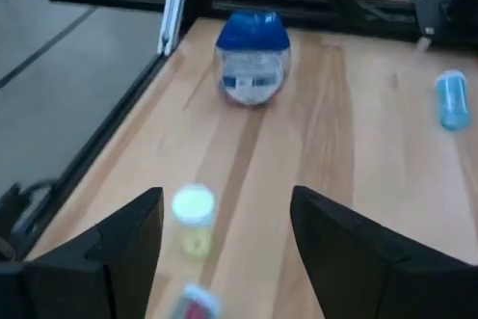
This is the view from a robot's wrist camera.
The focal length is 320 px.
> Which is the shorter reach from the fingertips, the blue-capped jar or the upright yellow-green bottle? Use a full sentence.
Of the blue-capped jar and the upright yellow-green bottle, the fingers are closer to the upright yellow-green bottle.
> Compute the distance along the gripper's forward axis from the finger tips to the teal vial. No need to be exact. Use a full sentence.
The forward distance from the fingertips along the approach axis to the teal vial is 211 millimeters.
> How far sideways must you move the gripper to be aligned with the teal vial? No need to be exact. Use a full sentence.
Seen from the wrist camera, the teal vial is offset from the fingertips by 239 millimeters right.
